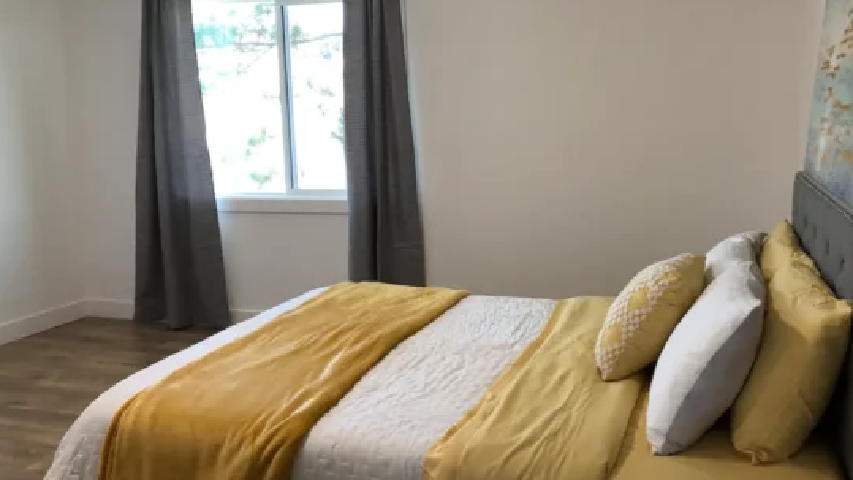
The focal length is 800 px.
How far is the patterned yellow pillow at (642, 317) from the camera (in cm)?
218.4
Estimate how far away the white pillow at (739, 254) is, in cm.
241.7
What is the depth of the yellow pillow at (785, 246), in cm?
235.0
